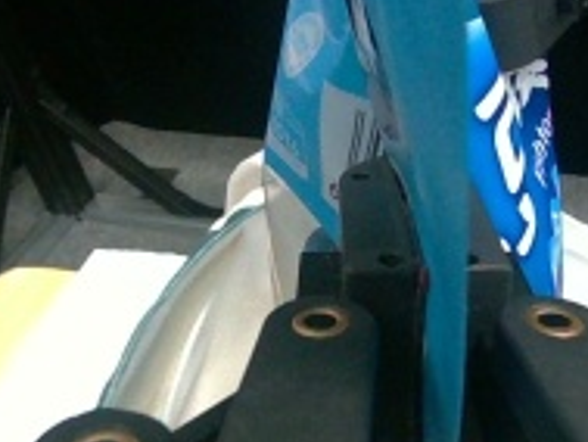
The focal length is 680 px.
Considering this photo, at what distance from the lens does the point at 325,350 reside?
7.0cm

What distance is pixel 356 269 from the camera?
79mm

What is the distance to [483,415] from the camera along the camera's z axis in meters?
0.08

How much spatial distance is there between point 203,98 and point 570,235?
1.25m

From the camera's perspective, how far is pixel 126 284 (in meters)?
0.50

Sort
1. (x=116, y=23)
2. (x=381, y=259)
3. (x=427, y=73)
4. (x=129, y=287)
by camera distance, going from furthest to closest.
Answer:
1. (x=116, y=23)
2. (x=129, y=287)
3. (x=381, y=259)
4. (x=427, y=73)

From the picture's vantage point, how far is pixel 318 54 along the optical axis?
137 mm

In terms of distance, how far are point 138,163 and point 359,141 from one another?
1.33 m

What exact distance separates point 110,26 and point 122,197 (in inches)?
14.54

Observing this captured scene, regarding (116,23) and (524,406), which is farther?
(116,23)

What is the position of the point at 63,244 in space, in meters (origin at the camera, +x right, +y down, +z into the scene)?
(-0.478, 0.047, 1.441)

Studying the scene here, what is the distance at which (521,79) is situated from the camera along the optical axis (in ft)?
0.51

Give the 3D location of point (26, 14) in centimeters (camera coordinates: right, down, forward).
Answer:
(-52.4, -40.8, 133.6)

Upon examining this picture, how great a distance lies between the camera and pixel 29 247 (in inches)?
57.07

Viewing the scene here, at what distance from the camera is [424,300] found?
7.8 cm

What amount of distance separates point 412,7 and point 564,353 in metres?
0.04

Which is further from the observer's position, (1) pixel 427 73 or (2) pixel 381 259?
(2) pixel 381 259

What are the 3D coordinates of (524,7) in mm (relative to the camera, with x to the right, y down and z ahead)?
(51, -47, 143)

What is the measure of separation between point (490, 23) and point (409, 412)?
98 mm

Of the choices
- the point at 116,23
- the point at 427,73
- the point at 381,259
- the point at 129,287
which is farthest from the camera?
the point at 116,23

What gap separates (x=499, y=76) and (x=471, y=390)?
0.09 metres

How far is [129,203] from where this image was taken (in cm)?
149.6

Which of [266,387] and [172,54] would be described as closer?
[266,387]
